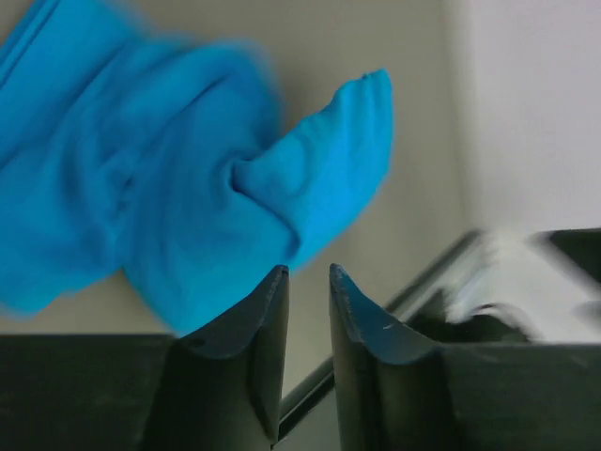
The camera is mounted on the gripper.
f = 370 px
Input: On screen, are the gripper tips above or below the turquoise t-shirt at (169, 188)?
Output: below
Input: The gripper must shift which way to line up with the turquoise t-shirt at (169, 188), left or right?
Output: left
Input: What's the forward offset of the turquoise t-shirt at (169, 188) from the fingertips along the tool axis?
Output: approximately 3.6 in
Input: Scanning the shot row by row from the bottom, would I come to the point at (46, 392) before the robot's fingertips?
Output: yes
